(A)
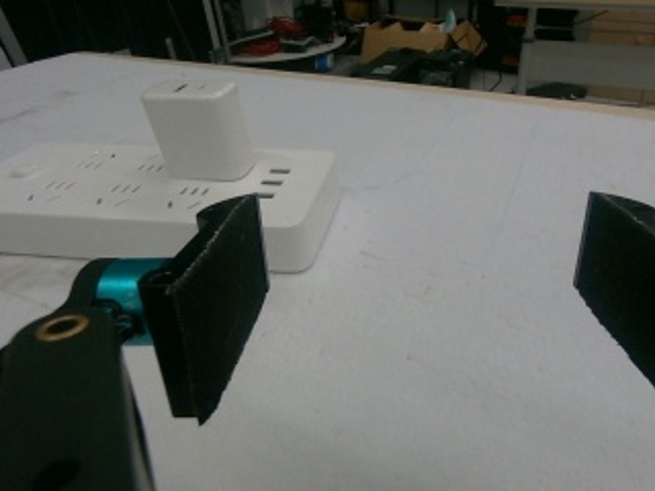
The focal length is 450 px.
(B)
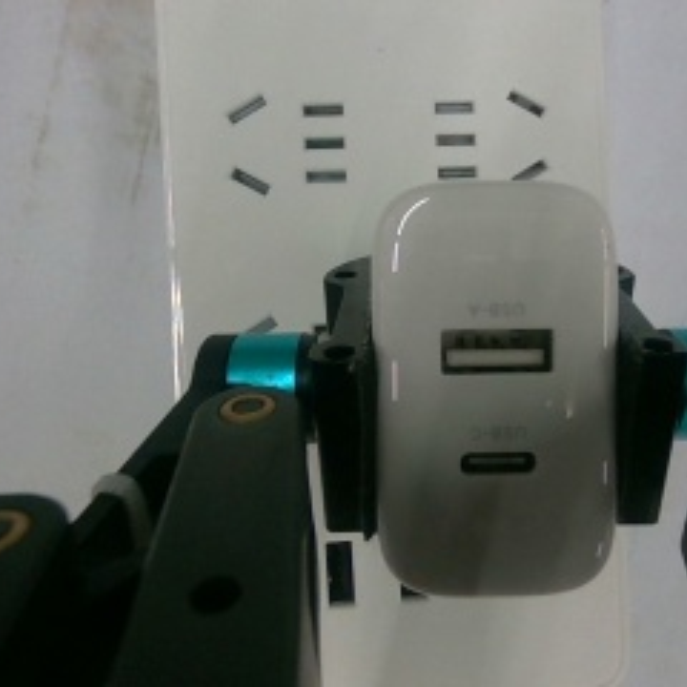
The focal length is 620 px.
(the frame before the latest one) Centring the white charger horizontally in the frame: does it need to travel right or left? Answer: Right
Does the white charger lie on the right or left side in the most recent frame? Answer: Right
